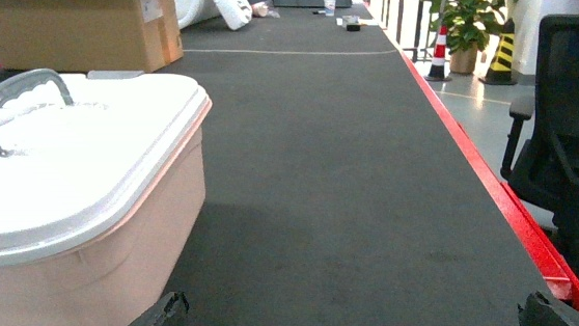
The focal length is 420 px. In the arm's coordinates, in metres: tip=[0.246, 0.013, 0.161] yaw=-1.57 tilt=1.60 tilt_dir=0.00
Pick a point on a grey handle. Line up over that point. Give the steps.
Grey handle: pixel (27, 81)
Spot straight below the gripper: below the picture
Offset right in the picture ~ -0.255 m
Offset up in the picture ~ 0.278 m
Picture right, in the arm's axes = (cos(yaw), sin(yaw)) = (cos(-1.57), sin(-1.57)) = (0.001, -1.000)
Picture up, in the arm's axes = (-sin(yaw), cos(yaw)) = (1.000, 0.001)
Move = offset right * picture right + offset up * picture up = -0.255 * (0.001, -1.000) + 0.278 * (1.000, 0.001) = (0.278, 0.255) m
Target = tip + move = (0.246, 0.013) + (0.278, 0.255) = (0.524, 0.268) m
Distance to move = sqrt(0.278**2 + 0.255**2) = 0.377 m
Lined up to begin with (within 0.02 m)? 0.377 >= 0.02, so no
